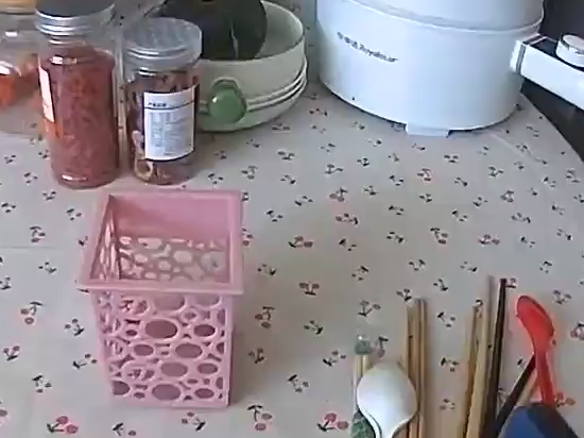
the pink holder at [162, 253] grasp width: 68 mm
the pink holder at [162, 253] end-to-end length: 120 mm
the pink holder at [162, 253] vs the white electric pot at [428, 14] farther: The white electric pot
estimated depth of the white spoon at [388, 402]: 343 mm
